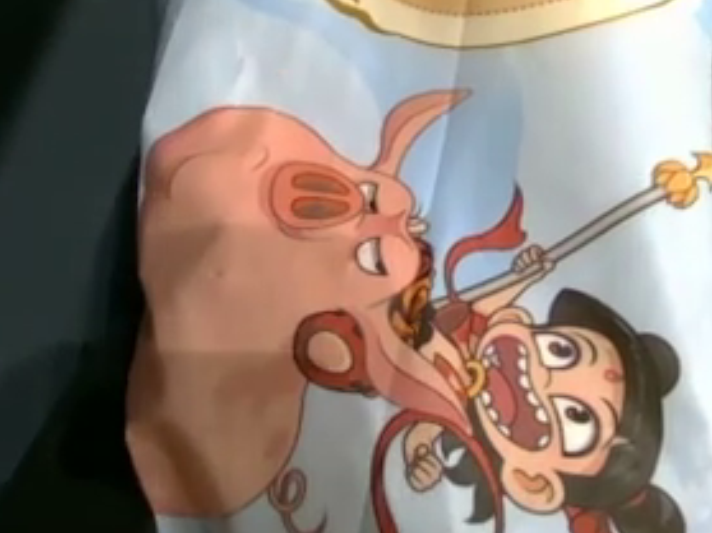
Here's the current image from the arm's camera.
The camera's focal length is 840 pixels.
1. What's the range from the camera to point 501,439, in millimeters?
92
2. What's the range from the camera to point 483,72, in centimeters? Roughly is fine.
11
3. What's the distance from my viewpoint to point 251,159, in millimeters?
106
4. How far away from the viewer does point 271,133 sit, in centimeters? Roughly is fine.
11
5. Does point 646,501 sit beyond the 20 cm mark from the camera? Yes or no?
no
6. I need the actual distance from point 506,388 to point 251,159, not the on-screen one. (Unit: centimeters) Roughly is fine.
4
